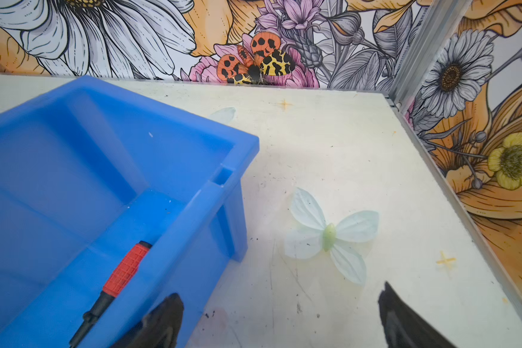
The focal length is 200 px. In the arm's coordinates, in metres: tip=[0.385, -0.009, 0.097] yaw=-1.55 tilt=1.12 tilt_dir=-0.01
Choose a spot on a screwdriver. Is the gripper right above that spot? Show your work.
Screwdriver: at (120, 278)
Where the gripper would land: (273, 324)
Gap right in the picture ≈ -0.121 m
Gap up in the picture ≈ 0.028 m
Picture right, in the arm's axes = (cos(yaw), sin(yaw)) = (cos(-1.55), sin(-1.55)) = (0.021, -1.000)
Picture up, in the arm's axes = (-sin(yaw), cos(yaw)) = (1.000, 0.021)
Move = gap right × picture right + gap up × picture up = -0.121 × (0.021, -1.000) + 0.028 × (1.000, 0.021) = (0.025, 0.122) m
New position = tip + move = (0.385, -0.009) + (0.025, 0.122) = (0.410, 0.113) m
Distance to move = √(0.025² + 0.122²) = 0.125 m
Lined up (within 0.02 m)? 0.125 ≥ 0.02, so no
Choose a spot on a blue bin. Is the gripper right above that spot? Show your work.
Blue bin: at (120, 170)
Where the gripper would land: (273, 324)
Gap right in the picture ≈ -0.146 m
Gap up in the picture ≈ 0.109 m
Picture right, in the arm's axes = (cos(yaw), sin(yaw)) = (cos(-1.55), sin(-1.55)) = (0.021, -1.000)
Picture up, in the arm's axes = (-sin(yaw), cos(yaw)) = (1.000, 0.021)
Move = gap right × picture right + gap up × picture up = -0.146 × (0.021, -1.000) + 0.109 × (1.000, 0.021) = (0.106, 0.148) m
New position = tip + move = (0.385, -0.009) + (0.106, 0.148) = (0.491, 0.139) m
Distance to move = √(0.106² + 0.148²) = 0.182 m
Lined up (within 0.02 m)? 0.182 ≥ 0.02, so no
